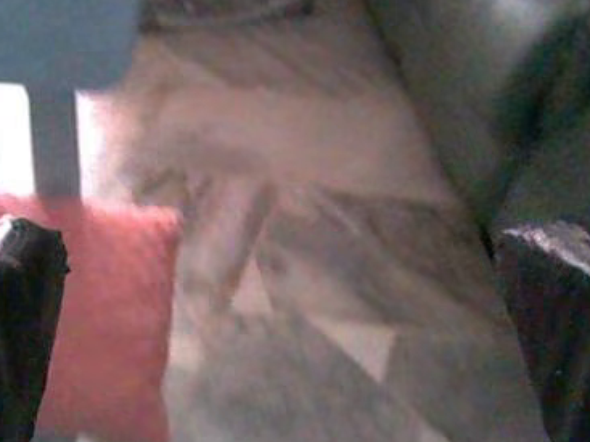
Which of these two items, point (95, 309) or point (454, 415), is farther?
point (454, 415)

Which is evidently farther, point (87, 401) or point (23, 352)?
point (87, 401)

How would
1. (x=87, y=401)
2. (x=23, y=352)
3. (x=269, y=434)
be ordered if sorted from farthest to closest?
(x=269, y=434) → (x=87, y=401) → (x=23, y=352)

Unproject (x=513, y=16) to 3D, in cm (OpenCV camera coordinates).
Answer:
(29.3, -27.7, 90.2)

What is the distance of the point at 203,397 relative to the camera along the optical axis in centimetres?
85.7

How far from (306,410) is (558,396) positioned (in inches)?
31.80

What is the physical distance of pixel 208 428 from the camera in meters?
0.829

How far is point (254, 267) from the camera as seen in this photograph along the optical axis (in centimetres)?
101.7

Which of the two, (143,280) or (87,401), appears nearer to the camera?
(87,401)

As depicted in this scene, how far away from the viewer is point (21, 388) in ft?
0.274

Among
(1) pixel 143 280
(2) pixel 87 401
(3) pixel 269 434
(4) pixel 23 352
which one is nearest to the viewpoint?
(4) pixel 23 352

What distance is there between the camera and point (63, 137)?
1.917 ft

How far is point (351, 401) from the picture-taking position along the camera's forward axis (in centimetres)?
88.6

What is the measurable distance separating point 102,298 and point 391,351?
52.9 centimetres

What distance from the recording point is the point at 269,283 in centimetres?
99.8

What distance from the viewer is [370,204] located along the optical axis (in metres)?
1.152

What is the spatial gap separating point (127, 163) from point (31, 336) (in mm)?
1104

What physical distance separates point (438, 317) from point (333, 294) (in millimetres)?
157

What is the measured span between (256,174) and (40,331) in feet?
3.557

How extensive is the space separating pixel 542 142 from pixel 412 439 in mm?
432

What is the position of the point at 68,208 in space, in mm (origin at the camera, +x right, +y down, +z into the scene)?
(-208, -12, 583)

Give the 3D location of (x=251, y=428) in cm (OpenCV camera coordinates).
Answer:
(-5.7, 26.3, 83.8)

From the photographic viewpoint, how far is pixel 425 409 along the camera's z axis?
893mm
